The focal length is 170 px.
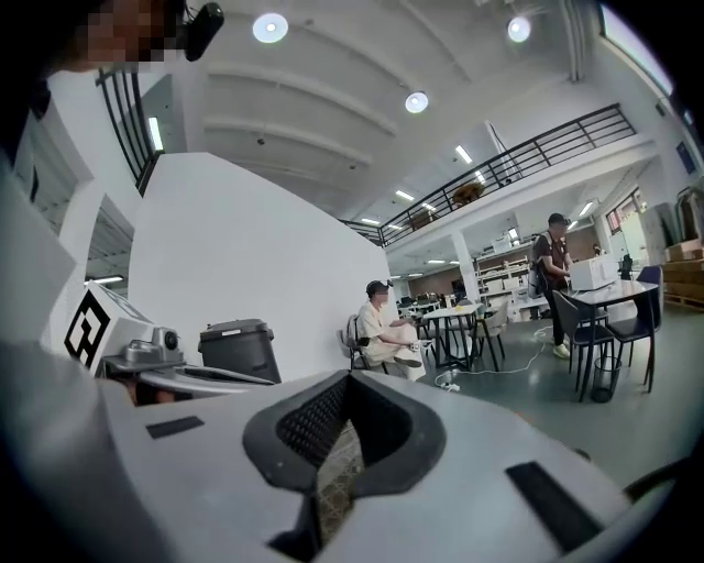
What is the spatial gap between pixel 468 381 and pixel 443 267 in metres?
6.940

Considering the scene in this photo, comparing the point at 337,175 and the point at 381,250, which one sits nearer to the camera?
the point at 381,250

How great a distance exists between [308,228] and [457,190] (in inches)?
147.33

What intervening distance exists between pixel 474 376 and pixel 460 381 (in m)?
0.175

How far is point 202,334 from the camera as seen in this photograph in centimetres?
88.2

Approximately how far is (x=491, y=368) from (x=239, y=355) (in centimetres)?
243.4

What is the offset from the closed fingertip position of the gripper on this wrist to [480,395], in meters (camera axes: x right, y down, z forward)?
(1.145, 0.926, 1.000)

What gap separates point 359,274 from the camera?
8.616 feet

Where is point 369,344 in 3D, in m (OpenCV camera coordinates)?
(0.169, 0.597, 1.619)

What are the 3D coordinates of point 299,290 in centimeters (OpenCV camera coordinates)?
(-64.7, 6.7, 200.1)

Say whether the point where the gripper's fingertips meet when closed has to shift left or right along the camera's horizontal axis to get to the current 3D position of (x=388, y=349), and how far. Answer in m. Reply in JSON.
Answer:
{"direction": "right", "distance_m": 0.365}

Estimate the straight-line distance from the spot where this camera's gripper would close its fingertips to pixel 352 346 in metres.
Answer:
1.596

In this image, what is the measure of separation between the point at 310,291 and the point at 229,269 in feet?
3.229

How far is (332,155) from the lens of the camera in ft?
14.469

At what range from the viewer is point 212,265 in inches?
57.02

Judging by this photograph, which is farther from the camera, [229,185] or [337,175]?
[337,175]

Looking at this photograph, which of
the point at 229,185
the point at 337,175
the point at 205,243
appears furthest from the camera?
the point at 337,175

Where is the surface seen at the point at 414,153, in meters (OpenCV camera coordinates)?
(1.810, -3.869, 3.968)

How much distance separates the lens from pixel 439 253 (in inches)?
224.10

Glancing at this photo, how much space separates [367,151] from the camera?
4575 mm

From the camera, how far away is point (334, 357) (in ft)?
7.007

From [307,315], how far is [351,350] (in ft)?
2.430

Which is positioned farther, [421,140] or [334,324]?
[421,140]

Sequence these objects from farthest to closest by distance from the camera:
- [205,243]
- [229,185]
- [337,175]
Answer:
[337,175], [229,185], [205,243]

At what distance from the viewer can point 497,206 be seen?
8.482ft

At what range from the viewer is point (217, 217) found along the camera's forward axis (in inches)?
60.54

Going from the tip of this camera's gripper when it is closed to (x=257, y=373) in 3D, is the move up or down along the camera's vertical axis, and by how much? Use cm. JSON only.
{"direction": "down", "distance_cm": 57.7}
